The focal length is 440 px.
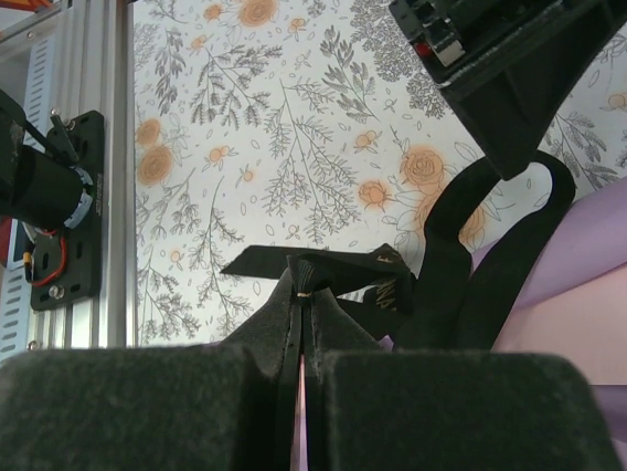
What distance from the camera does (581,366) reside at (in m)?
0.196

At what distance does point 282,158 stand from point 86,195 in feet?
0.623

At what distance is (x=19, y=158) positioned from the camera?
0.335 meters

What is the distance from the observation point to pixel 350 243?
0.308m

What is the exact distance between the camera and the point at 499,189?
28.4 cm

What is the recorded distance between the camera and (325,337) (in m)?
0.087

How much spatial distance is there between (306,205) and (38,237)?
0.269 metres

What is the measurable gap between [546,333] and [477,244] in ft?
0.265

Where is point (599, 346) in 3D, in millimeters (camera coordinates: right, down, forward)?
(128, 49, 194)

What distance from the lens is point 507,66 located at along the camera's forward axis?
16.2cm

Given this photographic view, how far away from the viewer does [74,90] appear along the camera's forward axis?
1.575 feet

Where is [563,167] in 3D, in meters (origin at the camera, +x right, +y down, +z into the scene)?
(0.156, -0.042, 0.269)

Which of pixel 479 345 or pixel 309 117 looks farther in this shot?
pixel 309 117

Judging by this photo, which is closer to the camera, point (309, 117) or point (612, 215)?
point (612, 215)

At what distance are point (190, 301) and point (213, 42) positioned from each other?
25.7 cm

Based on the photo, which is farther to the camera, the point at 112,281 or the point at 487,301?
the point at 112,281

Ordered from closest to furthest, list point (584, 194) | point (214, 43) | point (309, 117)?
point (584, 194)
point (309, 117)
point (214, 43)

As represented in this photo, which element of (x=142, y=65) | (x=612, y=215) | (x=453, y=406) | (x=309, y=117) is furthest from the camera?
(x=142, y=65)

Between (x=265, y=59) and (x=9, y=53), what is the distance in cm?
39.6

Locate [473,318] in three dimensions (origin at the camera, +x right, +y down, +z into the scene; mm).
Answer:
(80, 42, 219)

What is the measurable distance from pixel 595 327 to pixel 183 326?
0.877ft

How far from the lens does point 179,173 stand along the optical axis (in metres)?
0.385

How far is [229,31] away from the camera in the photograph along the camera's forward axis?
42.1cm
